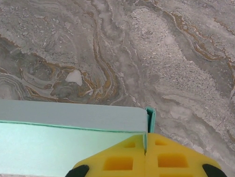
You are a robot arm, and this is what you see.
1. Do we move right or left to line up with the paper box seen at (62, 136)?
Looks like left.
